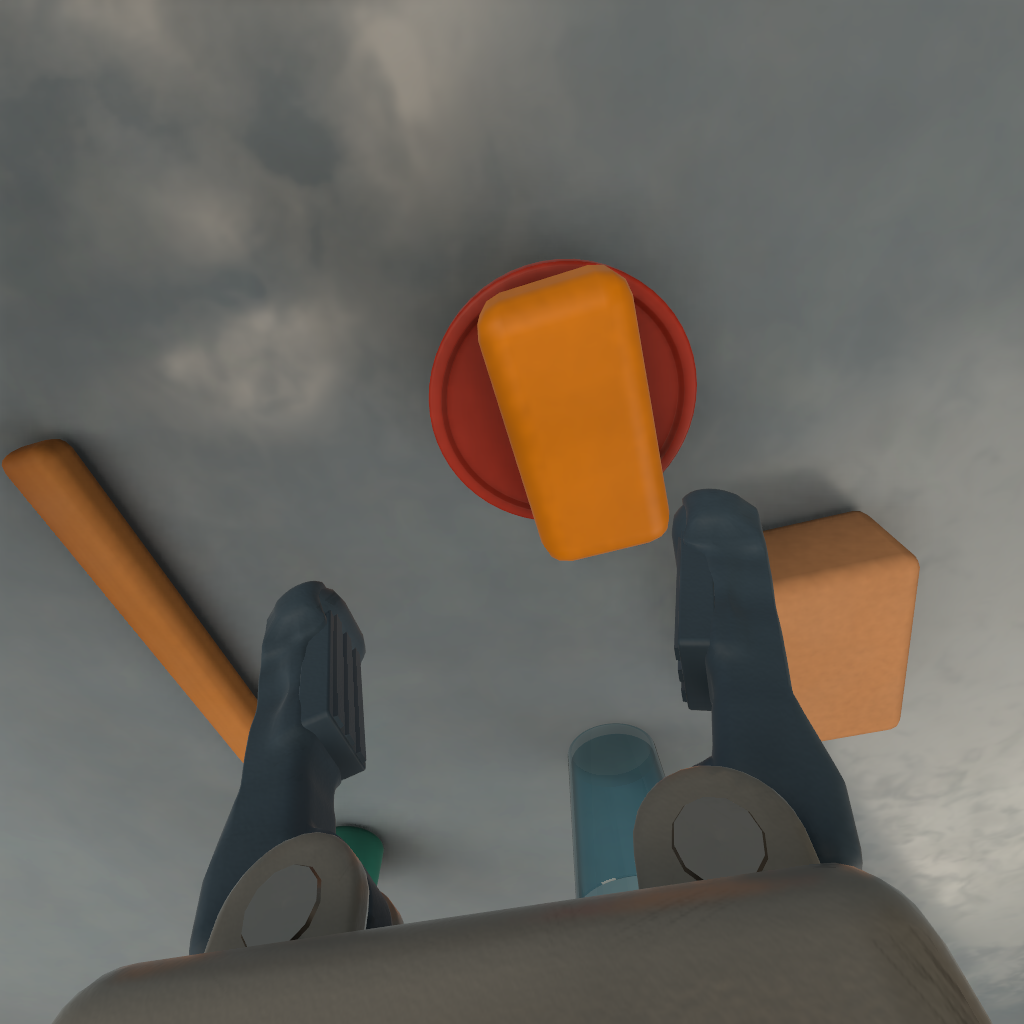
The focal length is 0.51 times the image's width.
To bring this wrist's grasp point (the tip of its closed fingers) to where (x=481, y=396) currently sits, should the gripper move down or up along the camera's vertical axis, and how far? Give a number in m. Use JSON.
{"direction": "up", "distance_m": 0.059}

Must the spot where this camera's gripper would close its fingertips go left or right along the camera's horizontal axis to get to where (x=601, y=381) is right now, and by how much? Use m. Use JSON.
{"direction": "right", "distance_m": 0.029}

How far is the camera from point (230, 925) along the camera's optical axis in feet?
0.206

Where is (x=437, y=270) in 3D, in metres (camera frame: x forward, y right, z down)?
(0.244, -0.034, -0.109)

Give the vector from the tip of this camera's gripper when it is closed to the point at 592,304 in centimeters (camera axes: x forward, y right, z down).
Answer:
(3.7, 2.4, -7.5)

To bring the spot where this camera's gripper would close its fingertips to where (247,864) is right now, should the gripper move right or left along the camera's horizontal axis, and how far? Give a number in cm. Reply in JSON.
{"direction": "left", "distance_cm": 3.4}

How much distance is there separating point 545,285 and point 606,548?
0.310 feet

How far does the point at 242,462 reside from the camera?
0.290 meters

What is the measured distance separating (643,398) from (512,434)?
4.4cm

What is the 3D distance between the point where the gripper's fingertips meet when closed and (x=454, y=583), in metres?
0.214

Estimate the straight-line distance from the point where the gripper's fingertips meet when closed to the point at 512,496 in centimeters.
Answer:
11.2

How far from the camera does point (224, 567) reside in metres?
0.324

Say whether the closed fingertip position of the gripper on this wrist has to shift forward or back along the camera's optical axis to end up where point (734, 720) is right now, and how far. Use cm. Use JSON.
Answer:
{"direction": "back", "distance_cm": 5.2}

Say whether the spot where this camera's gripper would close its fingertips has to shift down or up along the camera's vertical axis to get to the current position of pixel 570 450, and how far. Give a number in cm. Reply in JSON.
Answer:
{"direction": "up", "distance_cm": 3.5}

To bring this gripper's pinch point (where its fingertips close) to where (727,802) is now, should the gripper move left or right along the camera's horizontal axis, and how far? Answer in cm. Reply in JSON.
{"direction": "right", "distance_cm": 2.4}

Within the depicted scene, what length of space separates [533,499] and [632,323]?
0.068 meters

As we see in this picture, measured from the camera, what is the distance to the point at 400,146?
0.723 feet

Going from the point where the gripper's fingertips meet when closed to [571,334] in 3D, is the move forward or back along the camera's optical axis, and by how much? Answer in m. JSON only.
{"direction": "forward", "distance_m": 0.041}

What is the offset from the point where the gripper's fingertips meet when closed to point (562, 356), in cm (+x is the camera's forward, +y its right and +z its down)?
(4.4, 1.6, -6.2)

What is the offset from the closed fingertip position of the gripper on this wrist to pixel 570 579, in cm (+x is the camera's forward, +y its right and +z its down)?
(20.8, 3.6, 2.7)
